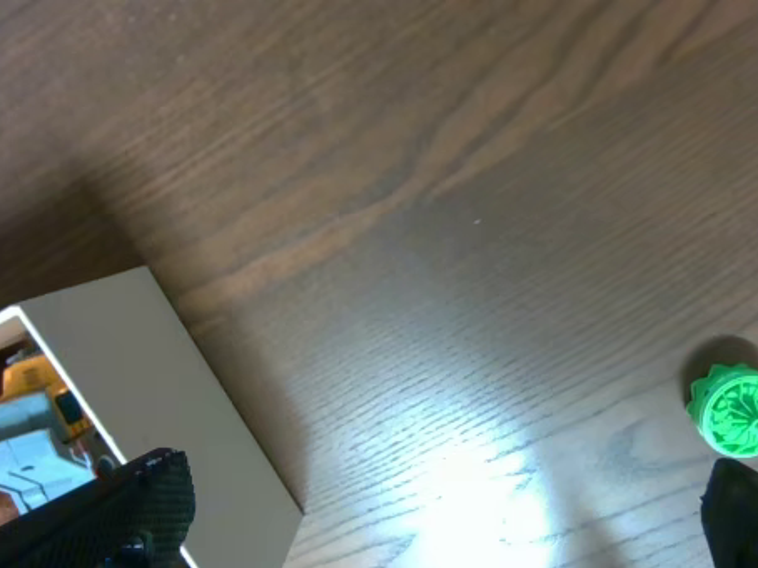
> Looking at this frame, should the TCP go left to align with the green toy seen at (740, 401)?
Nope.
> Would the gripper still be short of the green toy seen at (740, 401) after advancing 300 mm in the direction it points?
Nope.
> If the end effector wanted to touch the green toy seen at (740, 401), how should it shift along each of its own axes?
169 mm to the right, 109 mm down, 183 mm forward.
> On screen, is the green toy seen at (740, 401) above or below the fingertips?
Above.
